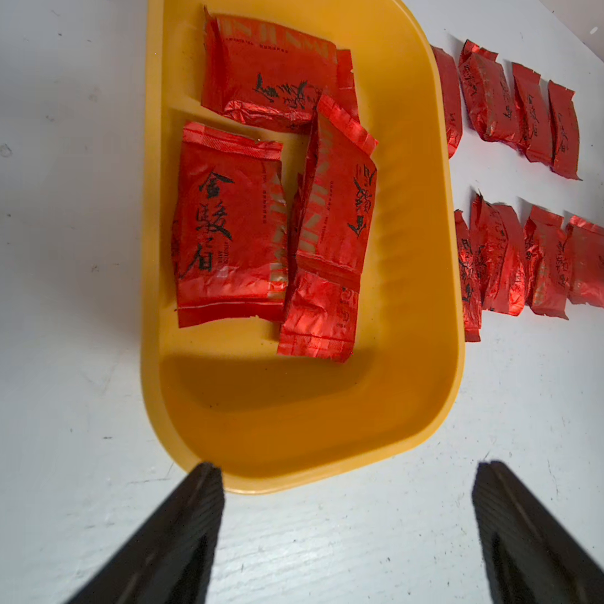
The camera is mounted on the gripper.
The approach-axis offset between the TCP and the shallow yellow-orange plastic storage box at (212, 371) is 9 cm.
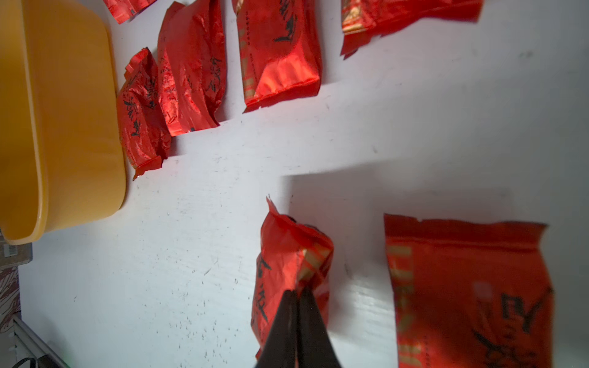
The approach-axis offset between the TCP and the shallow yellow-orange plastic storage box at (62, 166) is 10 cm.
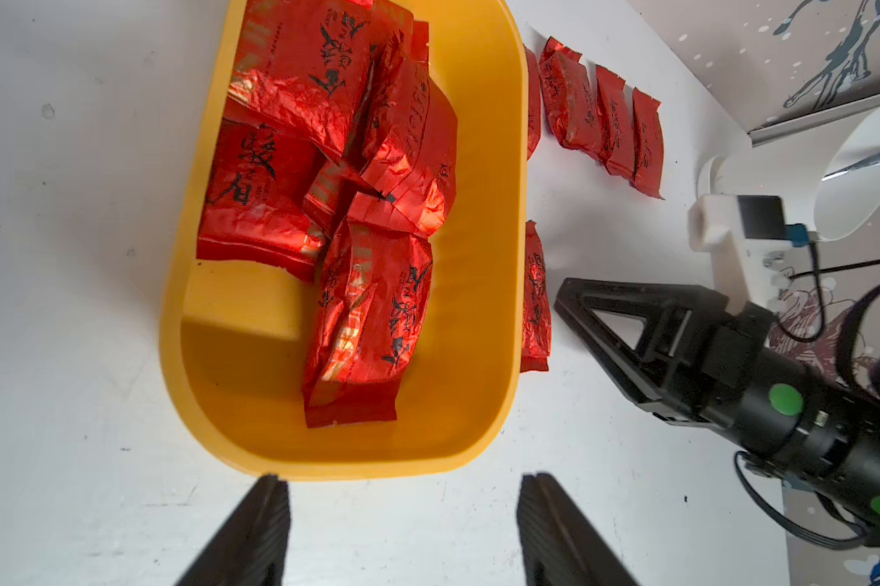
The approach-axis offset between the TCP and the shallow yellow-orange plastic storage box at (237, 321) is 11 cm.
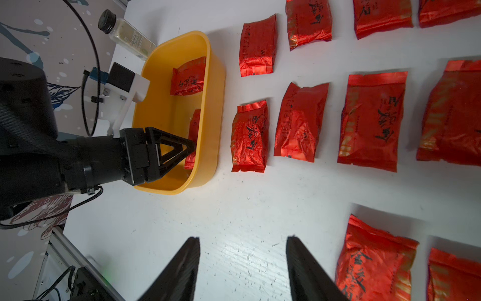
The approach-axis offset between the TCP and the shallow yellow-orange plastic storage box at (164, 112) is 27 cm.
